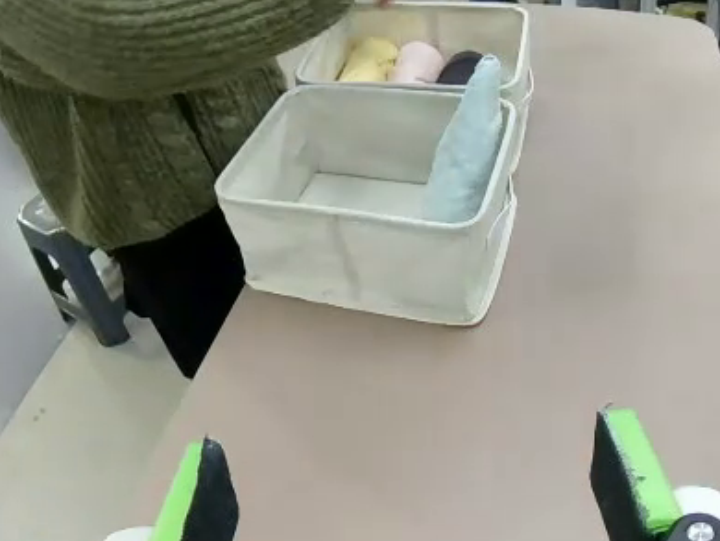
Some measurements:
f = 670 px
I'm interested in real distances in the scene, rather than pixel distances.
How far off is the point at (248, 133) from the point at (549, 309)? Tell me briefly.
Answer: Straight line: 430 millimeters.
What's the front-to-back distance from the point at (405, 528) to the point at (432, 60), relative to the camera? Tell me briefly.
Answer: The point at (432, 60) is farther by 386 millimeters.
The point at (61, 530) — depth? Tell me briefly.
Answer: Somewhere near 1488 millimeters.
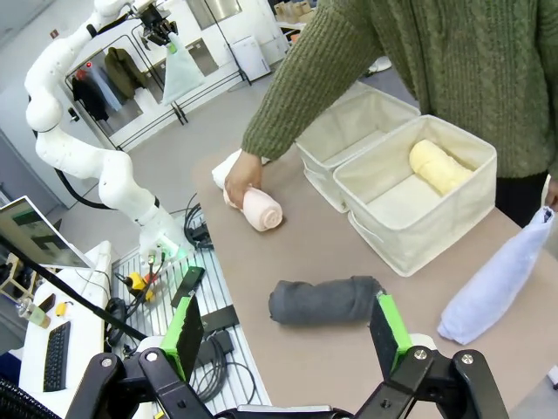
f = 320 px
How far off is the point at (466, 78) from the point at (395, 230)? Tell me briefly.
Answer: Straight line: 331 millimeters.
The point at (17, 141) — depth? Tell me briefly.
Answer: Somewhere near 3404 millimeters.
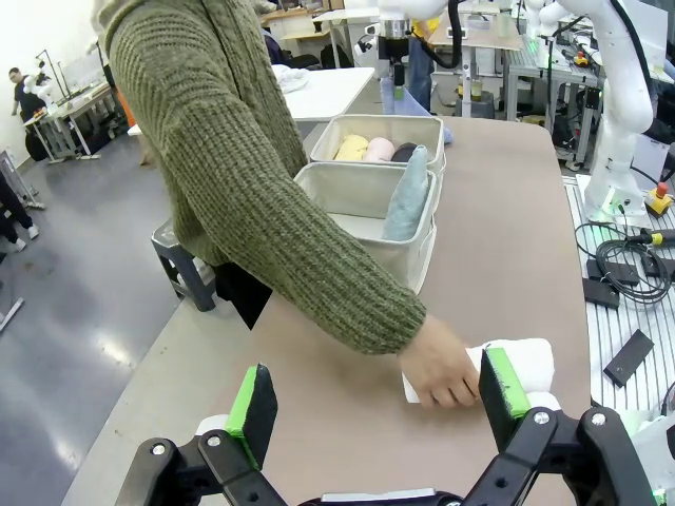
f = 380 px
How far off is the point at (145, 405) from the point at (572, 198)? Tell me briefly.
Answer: Straight line: 1915 millimeters.
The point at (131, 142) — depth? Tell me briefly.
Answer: Somewhere near 3925 millimeters.
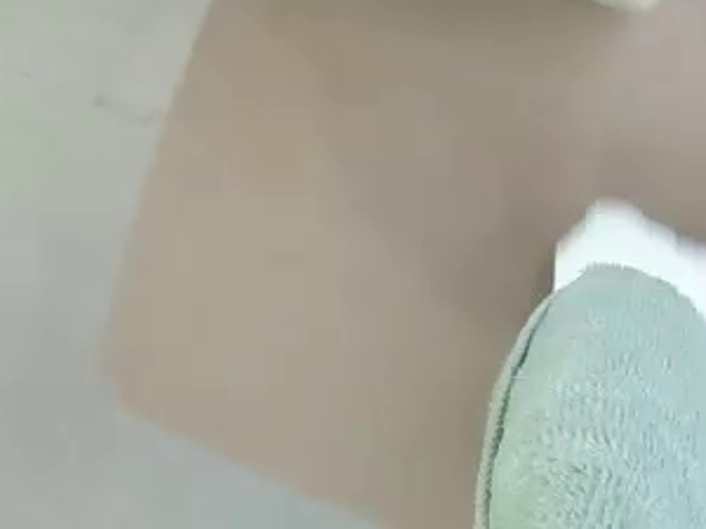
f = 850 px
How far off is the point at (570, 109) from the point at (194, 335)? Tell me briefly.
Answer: Straight line: 320 millimeters.
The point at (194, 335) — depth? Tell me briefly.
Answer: Somewhere near 644 millimeters.
